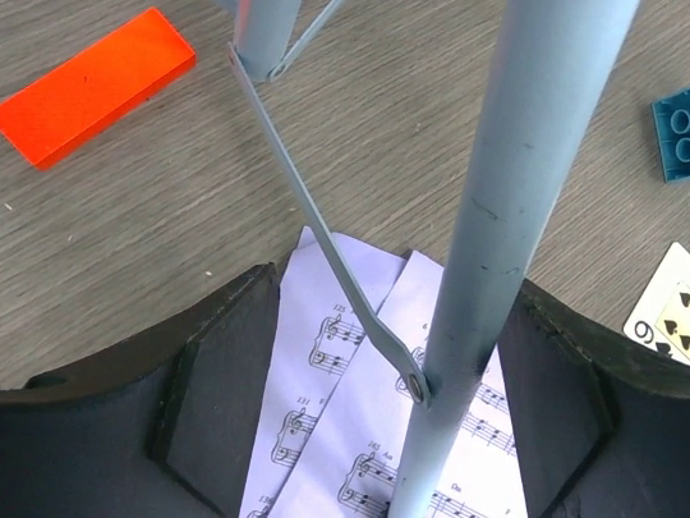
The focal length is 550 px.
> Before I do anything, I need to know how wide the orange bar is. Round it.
1 in
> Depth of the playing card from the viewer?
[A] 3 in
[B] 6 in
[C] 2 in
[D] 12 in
[D] 12 in
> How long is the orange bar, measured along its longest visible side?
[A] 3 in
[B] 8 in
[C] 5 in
[A] 3 in
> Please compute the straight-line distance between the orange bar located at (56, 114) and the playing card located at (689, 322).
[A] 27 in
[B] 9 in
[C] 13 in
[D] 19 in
[C] 13 in
